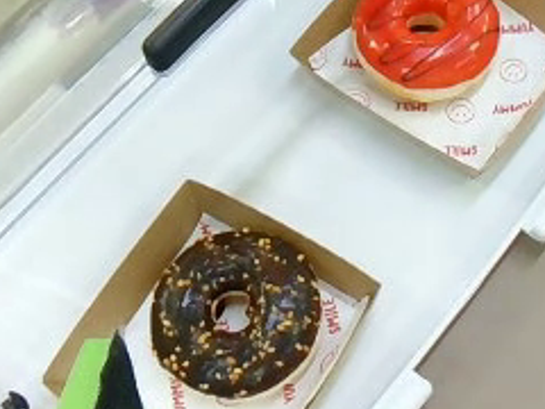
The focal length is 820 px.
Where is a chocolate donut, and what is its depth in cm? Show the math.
Location: (239, 364)
Endpoints: (223, 397), (247, 230)
Span in pixels = √((247 − 223)² + (397 − 230)²) = 169 px
Real span ≈ 9.0 cm
Distance = focal length × real span ÷ span in pixels = 820 × 9.0 ÷ 169 = 43.7 cm
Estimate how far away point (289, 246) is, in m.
0.44
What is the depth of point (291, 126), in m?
0.51
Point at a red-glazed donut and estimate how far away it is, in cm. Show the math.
Location: (425, 23)
Endpoints: (355, 32), (498, 32)
Span in pixels = 498 − 355 = 143 px
Real span ≈ 8.8 cm
Distance = focal length × real span ÷ span in pixels = 820 × 8.8 ÷ 143 = 50.5 cm
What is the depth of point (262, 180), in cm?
48.8
